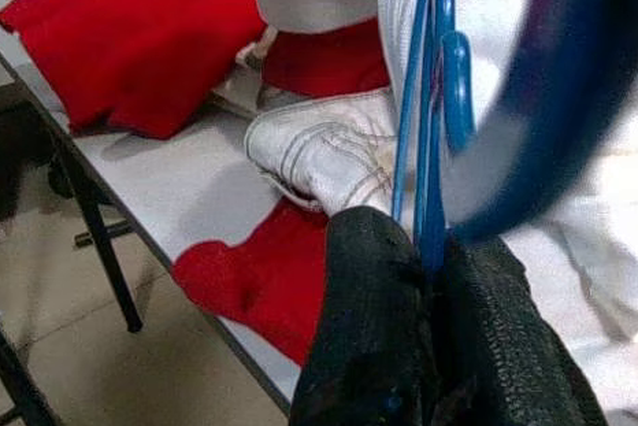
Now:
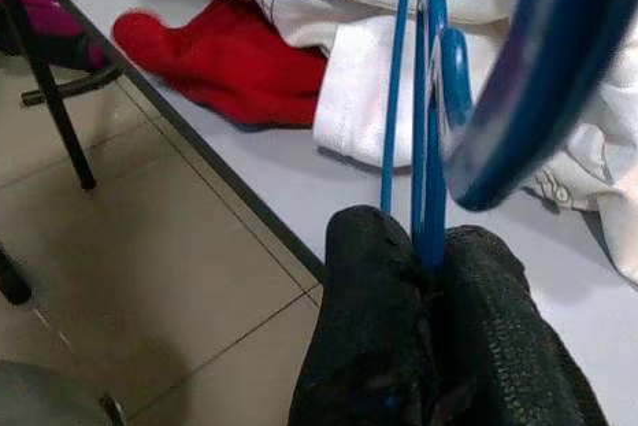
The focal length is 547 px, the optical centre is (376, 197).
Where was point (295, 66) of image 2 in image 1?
hidden
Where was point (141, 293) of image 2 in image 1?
out of view
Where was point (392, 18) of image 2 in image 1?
hidden
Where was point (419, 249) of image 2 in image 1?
on the gripper
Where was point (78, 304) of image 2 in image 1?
out of view
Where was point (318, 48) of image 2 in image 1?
hidden
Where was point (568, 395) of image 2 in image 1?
on the gripper
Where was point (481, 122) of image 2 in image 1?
on the gripper
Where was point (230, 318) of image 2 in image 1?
out of view
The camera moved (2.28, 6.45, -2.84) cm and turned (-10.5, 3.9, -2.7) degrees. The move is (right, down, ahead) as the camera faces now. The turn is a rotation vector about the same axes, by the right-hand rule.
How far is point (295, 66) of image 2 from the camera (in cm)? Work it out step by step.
Same point in image 1: hidden, so can't triangulate
Depth: about 27.9 cm
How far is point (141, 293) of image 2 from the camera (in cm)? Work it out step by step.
Same point in image 1: out of view, so can't triangulate
Depth: about 100.3 cm
